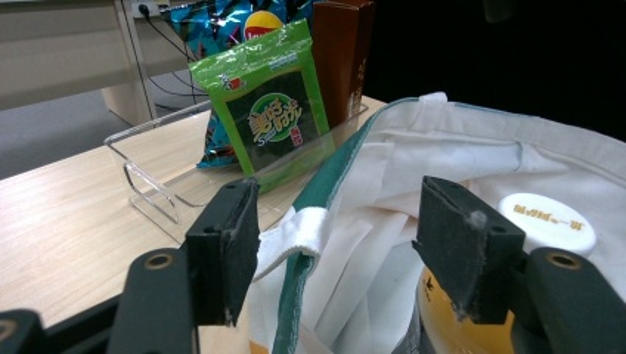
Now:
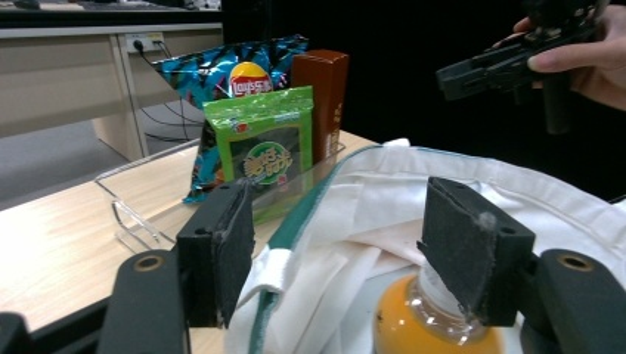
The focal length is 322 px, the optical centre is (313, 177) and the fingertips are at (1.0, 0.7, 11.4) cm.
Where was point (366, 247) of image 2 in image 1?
[393, 213]
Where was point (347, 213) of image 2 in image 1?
[375, 175]
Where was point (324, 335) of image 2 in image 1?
[350, 304]
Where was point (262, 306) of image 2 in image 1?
[293, 271]
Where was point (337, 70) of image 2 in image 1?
[363, 18]
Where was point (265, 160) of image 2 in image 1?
[270, 114]
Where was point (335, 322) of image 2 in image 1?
[362, 290]
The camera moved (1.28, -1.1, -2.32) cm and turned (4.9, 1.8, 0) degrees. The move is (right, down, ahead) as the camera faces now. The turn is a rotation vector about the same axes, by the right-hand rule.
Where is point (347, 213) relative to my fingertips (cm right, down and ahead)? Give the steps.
In image 1: (375, 175)
Lens distortion: small
With the camera's turn undone = (375, 175) rotated by (-4.9, -1.8, 0) degrees = (365, 203)
Shift in x = 365 - 347 = 18 px
Pixels from centre = 365 - 313 = 52 px
Depth = (focal length * move right - pixels from centre * move ahead) / shift = (322 * 1.28 - 52 * (-2.32)) / 18 = (412.16 - (-120.64)) / 18 = 532.8 / 18 = 29.6 cm
Right of the camera = (x - centre x) * depth / focal length = (347 - 313) * 29.6 / 322 = 3.1 cm
Down from the camera = (y - centre y) * depth / focal length = (213 - 177) * 29.6 / 322 = 3.3 cm
From the fingertips = (right, down, depth) - fingertips = (3.1, 3.3, 29.6) - (1.0, 0.7, 11.4) = (2.1, 2.6, 18.2) cm
If I closed now, would that point be between the fingertips? no
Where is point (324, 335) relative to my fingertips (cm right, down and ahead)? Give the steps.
In image 1: (350, 304)
Lens distortion: small
With the camera's turn undone = (350, 304) rotated by (-4.9, -1.8, 0) degrees = (341, 337)
Shift in x = 341 - 324 = 17 px
Pixels from centre = 341 - 313 = 28 px
Depth = (focal length * move right - pixels from centre * move ahead) / shift = (322 * 1.28 - 28 * (-2.32)) / 17 = (412.16 - (-64.96)) / 17 = 477.12 / 17 = 28.1 cm
Right of the camera = (x - centre x) * depth / focal length = (324 - 313) * 28.1 / 322 = 1.0 cm
Down from the camera = (y - centre y) * depth / focal length = (335 - 177) * 28.1 / 322 = 13.8 cm
From the fingertips = (right, down, depth) - fingertips = (1.0, 13.8, 28.1) - (1.0, 0.7, 11.4) = (0.0, 13.1, 16.7) cm
If I closed now, would that point be between the fingertips? no
